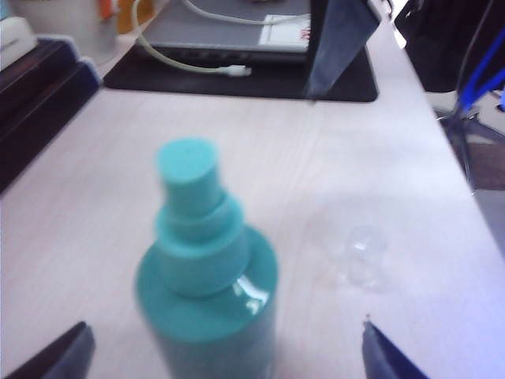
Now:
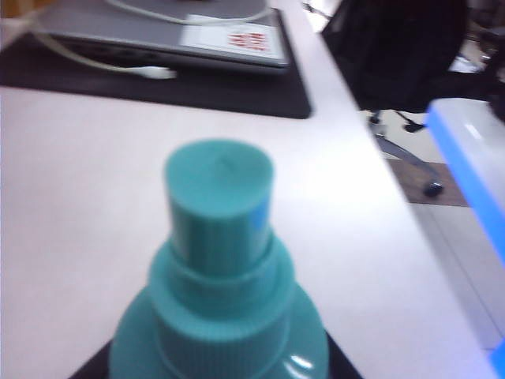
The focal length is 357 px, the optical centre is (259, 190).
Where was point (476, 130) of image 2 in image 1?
out of view
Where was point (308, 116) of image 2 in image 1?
[373, 100]
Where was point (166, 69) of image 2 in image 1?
[243, 66]
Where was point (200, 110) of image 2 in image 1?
[274, 100]
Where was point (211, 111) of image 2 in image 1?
[283, 100]
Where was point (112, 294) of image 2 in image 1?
hidden
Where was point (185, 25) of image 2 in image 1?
[263, 26]
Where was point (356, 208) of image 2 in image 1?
[413, 180]
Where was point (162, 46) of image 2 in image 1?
[242, 46]
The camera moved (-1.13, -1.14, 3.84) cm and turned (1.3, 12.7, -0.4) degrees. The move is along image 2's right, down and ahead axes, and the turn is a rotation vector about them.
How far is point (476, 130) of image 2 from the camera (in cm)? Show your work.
Match in image 1: out of view, so can't triangulate
Depth ≈ 31.9 cm
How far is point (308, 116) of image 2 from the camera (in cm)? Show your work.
Match in image 1: (373, 100)
Lens distortion: small
Without the rotation = (373, 100) rotated by (-1.3, -12.7, 0.4) degrees = (290, 113)
Disparity in x = 290 - 308 = -18 px
Pixels from centre = 290 - 259 = 31 px
Depth = (focal length * move right - pixels from centre * move ahead) / disparity = (357 * (-1.13) - 31 * 3.84) / (-18) = (-403.41 - 119.04) / (-18) = -522.45 / (-18) = 29.0 cm
